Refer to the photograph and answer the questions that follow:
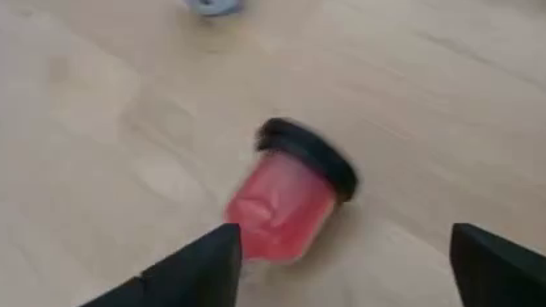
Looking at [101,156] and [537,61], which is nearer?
[537,61]

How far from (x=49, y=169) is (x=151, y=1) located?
117 mm

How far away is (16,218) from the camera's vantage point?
0.711 feet

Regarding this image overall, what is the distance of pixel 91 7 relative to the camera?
0.277 metres

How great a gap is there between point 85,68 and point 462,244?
0.231 metres

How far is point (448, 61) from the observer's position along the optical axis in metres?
0.208

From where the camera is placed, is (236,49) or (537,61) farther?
(236,49)

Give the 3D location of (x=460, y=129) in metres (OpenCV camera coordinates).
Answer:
(0.086, -0.011, 0.190)

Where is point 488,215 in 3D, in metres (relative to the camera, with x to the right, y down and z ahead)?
(0.090, 0.026, 0.170)

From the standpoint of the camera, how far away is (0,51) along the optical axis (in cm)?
27.5

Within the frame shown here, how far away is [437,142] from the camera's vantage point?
18.9 centimetres

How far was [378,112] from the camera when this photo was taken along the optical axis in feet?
0.664

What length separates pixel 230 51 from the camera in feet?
0.783

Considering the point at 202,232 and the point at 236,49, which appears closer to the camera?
the point at 202,232

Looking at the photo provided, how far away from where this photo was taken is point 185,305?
2.78 inches

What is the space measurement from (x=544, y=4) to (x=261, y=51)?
0.150m

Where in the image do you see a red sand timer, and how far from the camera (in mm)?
(285, 196), 145 mm

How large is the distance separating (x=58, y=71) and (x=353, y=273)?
0.204 metres
